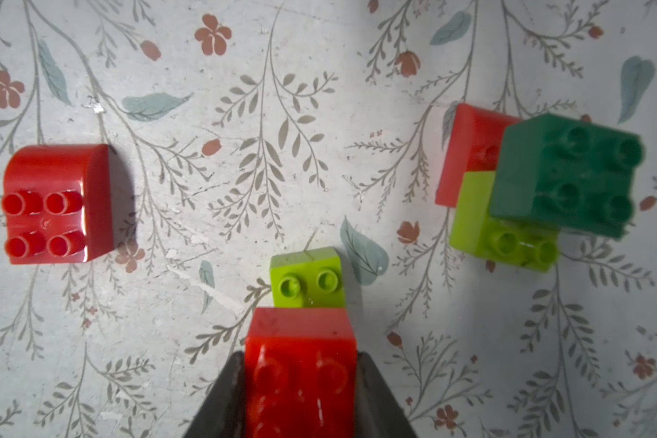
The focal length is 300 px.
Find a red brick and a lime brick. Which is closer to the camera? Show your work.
Red brick: pixel (301, 395), depth ≈ 8.6 cm
Lime brick: pixel (306, 279), depth ≈ 12.9 cm
Depths: 8.6 < 12.9
Closer: red brick
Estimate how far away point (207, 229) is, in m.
0.143
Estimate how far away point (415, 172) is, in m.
0.148
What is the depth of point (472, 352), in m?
0.156
